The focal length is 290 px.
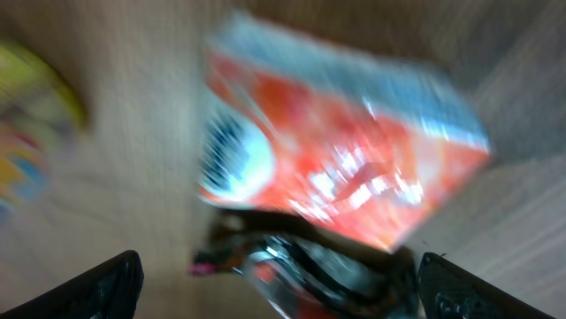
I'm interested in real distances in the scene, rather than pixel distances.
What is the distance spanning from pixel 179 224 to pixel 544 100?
0.179m

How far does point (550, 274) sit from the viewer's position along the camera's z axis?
13.8 centimetres

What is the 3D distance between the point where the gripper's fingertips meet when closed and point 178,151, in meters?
0.074

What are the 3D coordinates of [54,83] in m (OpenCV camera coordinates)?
(-0.088, -0.029, 0.110)

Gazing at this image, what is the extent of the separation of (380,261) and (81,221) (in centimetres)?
20.3

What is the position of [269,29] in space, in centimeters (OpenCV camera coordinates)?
(-0.3, -4.0, 9.0)

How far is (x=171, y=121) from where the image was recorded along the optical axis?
12.5cm

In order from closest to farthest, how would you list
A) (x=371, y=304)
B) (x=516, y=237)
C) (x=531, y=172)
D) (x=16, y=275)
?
1. (x=531, y=172)
2. (x=516, y=237)
3. (x=371, y=304)
4. (x=16, y=275)

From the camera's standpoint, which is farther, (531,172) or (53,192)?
(53,192)

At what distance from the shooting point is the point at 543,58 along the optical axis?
80 millimetres

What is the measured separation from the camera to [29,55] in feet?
0.350

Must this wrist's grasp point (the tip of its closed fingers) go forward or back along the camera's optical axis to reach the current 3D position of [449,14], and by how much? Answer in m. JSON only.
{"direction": "back", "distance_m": 0.017}

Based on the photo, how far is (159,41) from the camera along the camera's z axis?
0.333ft

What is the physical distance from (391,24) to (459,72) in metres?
0.026

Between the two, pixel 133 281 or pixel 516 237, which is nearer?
pixel 133 281

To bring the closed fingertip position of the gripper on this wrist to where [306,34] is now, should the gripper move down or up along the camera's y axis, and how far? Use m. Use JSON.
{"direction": "up", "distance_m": 0.073}

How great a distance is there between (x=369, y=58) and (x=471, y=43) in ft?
0.093

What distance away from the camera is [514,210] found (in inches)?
4.63

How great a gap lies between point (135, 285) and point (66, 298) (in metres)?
0.029

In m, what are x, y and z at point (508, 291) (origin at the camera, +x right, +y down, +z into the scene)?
(0.123, 0.072, 0.154)

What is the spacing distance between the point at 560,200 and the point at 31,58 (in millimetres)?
208

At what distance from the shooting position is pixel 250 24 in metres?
0.091

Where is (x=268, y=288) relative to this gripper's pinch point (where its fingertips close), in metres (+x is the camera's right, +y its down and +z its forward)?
(-0.006, 0.035, 0.059)

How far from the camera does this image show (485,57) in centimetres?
8.3

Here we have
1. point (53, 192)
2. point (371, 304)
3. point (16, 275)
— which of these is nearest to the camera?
point (371, 304)

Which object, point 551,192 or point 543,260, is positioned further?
point 543,260

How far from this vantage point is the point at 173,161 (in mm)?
141
